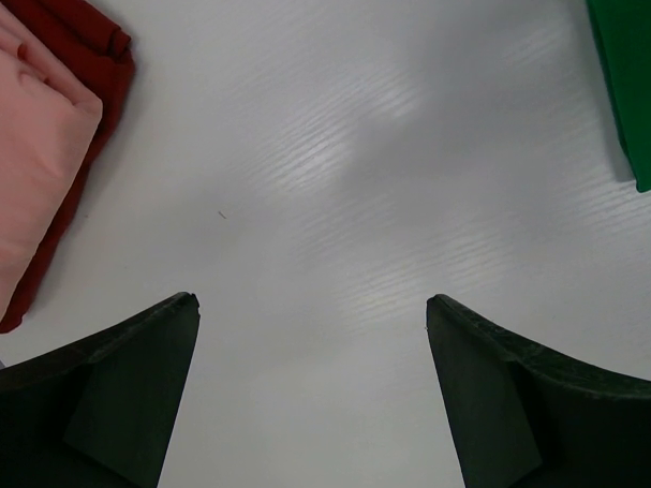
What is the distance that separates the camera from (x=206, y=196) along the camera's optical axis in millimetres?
276

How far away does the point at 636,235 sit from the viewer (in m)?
0.22

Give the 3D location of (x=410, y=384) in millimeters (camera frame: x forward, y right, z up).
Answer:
(289, 59, -98)

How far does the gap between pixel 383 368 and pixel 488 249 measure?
0.358 ft

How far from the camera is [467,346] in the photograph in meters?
0.10

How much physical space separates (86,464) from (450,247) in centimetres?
21.3

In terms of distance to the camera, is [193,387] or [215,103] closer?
[215,103]

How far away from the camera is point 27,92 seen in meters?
0.22

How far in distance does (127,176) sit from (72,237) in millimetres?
74

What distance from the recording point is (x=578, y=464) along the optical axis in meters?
0.06

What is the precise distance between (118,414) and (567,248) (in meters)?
0.23

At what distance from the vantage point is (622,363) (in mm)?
249

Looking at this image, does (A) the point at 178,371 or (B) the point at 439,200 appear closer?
(A) the point at 178,371

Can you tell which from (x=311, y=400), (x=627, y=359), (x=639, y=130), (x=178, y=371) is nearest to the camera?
(x=178, y=371)

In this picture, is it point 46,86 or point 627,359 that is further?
point 627,359

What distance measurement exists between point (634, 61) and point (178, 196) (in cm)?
26.1

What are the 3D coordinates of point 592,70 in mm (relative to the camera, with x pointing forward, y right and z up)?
(204, 131, 85)

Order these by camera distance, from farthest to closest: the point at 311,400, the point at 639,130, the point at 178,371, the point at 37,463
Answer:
the point at 311,400, the point at 639,130, the point at 178,371, the point at 37,463

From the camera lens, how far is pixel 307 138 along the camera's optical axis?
24.8 centimetres

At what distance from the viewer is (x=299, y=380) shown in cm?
30.9

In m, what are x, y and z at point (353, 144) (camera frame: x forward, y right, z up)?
(0.243, 0.016, 0.058)

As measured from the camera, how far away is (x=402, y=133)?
0.23 m
